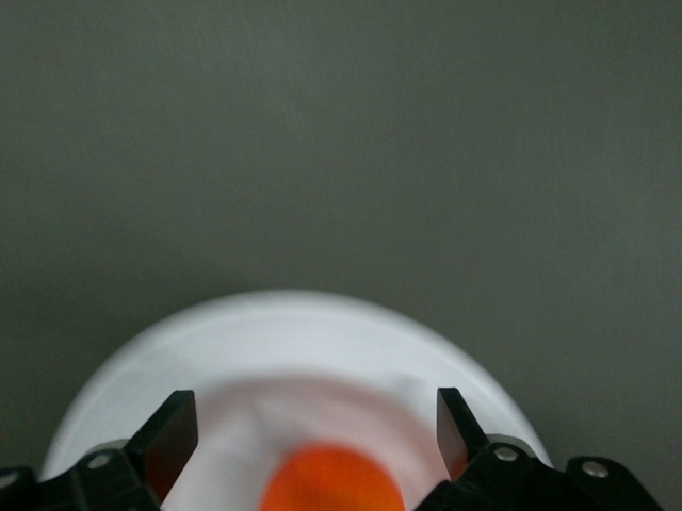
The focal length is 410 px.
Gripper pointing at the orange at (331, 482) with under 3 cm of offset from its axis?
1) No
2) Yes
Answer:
1) No
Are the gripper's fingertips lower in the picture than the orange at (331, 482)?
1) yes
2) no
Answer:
2) no
